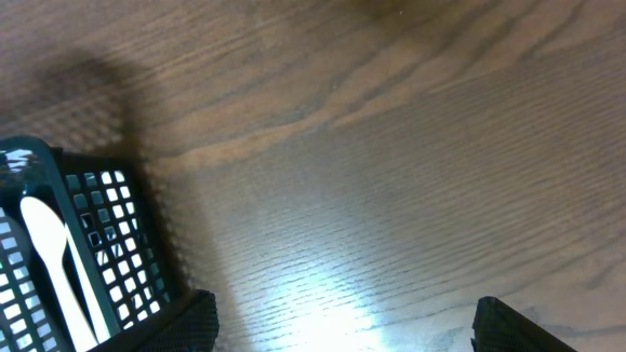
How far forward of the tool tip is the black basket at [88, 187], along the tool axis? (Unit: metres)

Approx. 0.125 m.

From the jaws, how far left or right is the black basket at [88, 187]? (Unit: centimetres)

I'd say 15.9 cm to the left.

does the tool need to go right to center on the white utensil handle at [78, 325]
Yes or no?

No

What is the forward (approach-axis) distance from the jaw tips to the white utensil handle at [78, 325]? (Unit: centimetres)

13.9 cm from the fingertips.

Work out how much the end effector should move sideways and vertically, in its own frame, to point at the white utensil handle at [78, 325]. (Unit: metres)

The gripper should go 0.216 m to the left and 0.145 m down.

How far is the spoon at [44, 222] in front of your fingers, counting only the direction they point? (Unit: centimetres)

About 16.3 cm.

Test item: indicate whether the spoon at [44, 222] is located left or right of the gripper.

Easy: left.

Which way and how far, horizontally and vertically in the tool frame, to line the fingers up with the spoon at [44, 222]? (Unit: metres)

The sideways and vertical offset from the gripper's axis to the spoon at [44, 222] is 0.234 m to the left and 0.063 m down.

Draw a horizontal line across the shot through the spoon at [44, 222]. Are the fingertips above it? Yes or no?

No.

